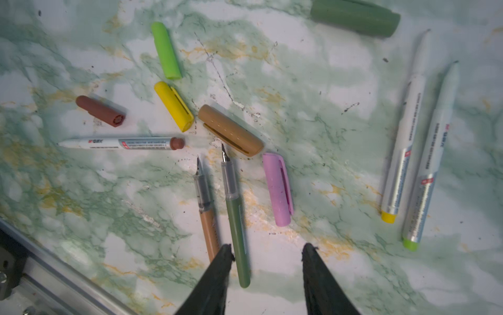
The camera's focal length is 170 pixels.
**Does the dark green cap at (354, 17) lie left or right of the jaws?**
right

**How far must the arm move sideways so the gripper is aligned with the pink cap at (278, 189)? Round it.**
Something like 1 centimetre to the right.

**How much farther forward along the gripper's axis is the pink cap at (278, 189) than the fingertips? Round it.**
5 centimetres.

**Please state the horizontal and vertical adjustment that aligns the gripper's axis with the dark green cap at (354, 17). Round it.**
Shift 6 centimetres to the right and 11 centimetres up.

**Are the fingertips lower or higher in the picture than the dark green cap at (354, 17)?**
In the picture, the fingertips appear lower than the dark green cap at (354, 17).

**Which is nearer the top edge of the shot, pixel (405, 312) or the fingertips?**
The fingertips are nearer the top of the shot than pixel (405, 312).

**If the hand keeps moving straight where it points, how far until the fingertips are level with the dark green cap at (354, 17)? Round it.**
Close to 8 centimetres.

